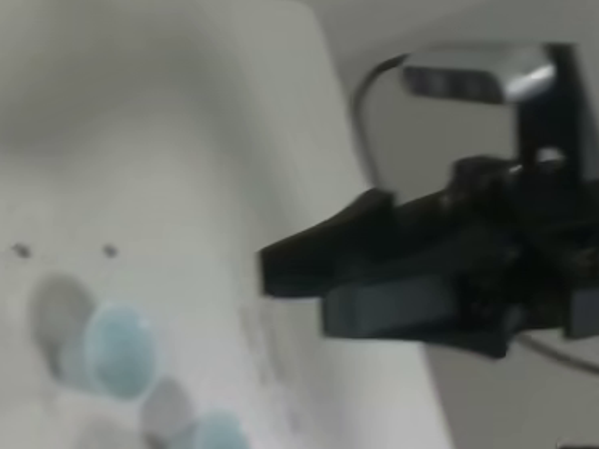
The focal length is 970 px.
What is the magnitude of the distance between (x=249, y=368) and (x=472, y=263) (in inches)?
13.99

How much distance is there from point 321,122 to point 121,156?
1.008 ft

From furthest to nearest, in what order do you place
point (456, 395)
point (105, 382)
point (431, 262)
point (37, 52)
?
1. point (456, 395)
2. point (37, 52)
3. point (105, 382)
4. point (431, 262)

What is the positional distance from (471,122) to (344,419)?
0.65 meters

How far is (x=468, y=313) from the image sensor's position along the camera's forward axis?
401mm

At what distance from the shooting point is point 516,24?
4.539 ft

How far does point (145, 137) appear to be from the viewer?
0.68 metres

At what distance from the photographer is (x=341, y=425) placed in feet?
2.63

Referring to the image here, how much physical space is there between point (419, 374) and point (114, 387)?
1.559ft

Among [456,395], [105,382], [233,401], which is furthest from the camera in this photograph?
[456,395]

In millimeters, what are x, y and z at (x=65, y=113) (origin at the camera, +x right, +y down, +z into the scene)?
(-149, -71, 611)

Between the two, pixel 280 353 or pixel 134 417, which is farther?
pixel 280 353

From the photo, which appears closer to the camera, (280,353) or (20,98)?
(20,98)

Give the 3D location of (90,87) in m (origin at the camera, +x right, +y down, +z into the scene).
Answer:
(-0.138, -0.091, 0.640)

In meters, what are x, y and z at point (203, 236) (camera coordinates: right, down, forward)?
(-0.070, 0.009, 0.706)

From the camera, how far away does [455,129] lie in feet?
4.45

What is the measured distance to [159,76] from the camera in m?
0.71

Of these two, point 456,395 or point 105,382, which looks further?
point 456,395

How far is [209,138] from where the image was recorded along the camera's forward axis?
747mm

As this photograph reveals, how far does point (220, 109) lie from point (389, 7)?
0.55m

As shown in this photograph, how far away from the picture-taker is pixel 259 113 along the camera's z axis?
0.82 meters

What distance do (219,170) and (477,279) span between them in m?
0.38

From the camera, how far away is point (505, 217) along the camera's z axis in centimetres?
38.9
